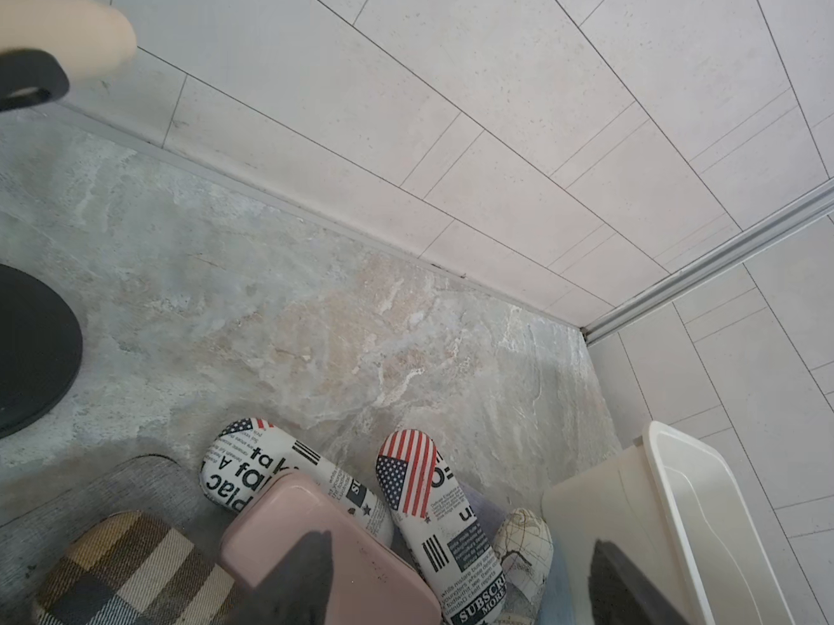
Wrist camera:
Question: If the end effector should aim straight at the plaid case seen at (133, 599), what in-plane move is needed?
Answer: Left by 166 mm / down by 131 mm

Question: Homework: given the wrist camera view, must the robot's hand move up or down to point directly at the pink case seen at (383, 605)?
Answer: Down

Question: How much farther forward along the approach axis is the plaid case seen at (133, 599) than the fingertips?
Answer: 64 mm

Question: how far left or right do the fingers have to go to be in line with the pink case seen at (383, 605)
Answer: Left by 59 mm

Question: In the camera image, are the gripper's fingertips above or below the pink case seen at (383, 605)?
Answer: Above

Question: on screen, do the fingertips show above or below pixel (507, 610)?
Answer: Above

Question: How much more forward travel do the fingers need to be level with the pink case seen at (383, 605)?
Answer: 119 mm

